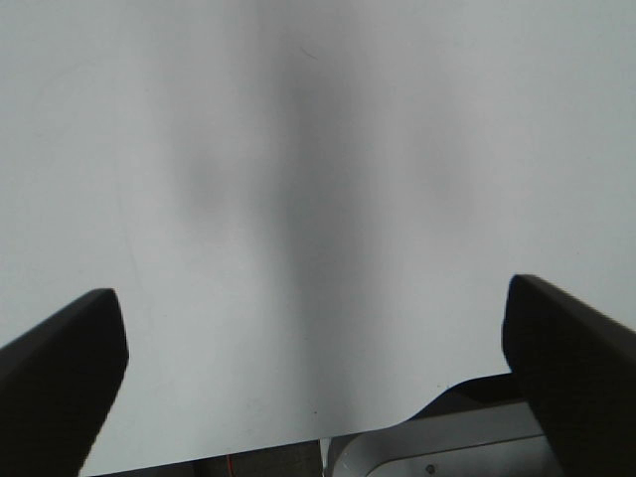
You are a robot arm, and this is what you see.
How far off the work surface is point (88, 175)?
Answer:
0 mm.
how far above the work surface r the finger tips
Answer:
160 mm.
